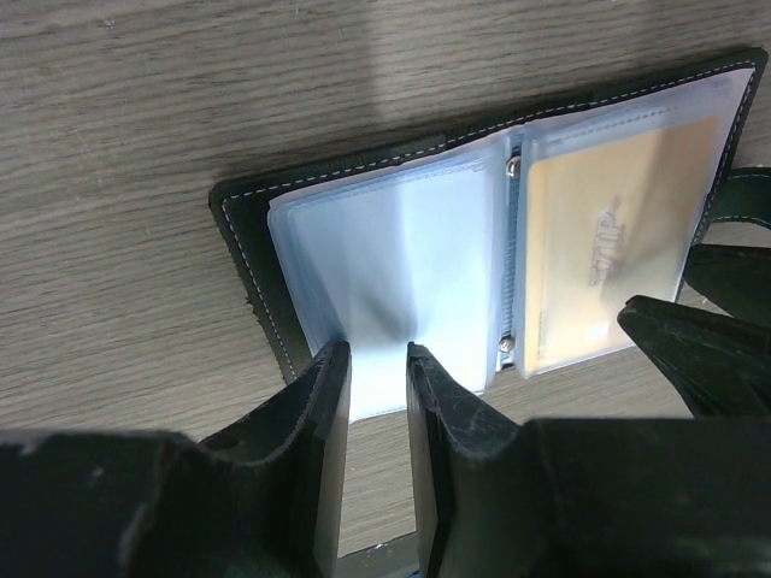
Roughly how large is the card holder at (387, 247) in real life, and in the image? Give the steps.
Real span ≈ 15.1 cm
Opposite edges: (254, 311), (711, 195)
Span in the image = √((711 - 254)² + (311 - 195)²) = 471 px
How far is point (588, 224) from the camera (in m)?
0.14
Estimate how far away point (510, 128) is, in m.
0.12
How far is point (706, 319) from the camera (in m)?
0.13
